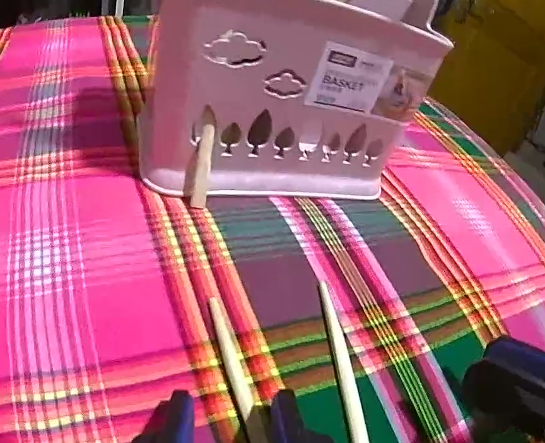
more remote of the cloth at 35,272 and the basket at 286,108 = basket
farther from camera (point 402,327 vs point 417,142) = point 417,142
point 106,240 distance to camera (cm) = 15.7
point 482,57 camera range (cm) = 137.5
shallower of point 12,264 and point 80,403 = point 80,403
